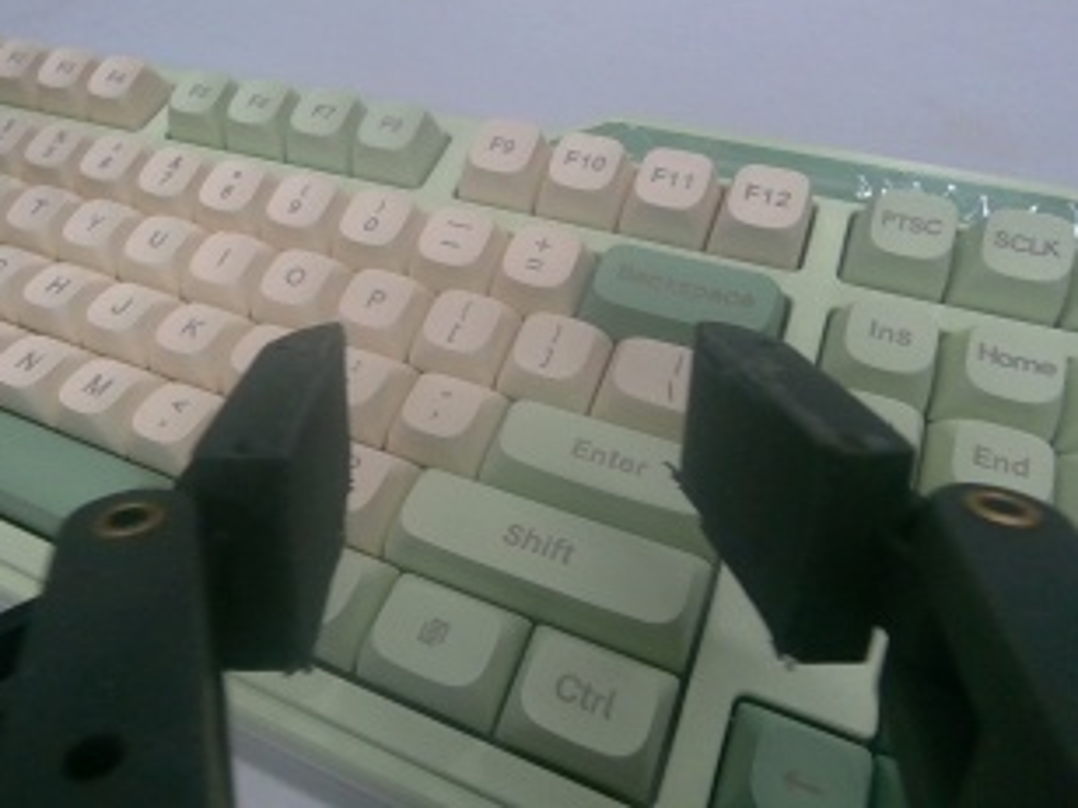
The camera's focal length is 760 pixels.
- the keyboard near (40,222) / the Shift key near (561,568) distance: 14.8 centimeters
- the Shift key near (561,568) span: 4.8 centimeters
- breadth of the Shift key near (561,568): 1.6 centimeters
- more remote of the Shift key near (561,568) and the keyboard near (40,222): the keyboard
